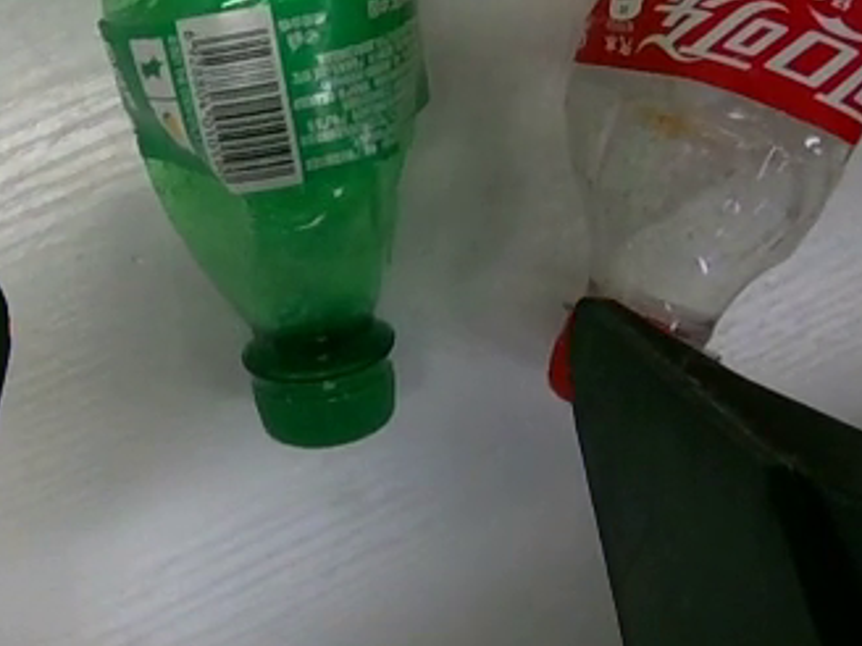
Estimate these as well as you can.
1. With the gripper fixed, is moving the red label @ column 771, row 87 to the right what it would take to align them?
no
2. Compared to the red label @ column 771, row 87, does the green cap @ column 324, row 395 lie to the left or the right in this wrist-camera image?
left
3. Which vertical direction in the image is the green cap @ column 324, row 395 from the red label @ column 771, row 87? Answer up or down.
down
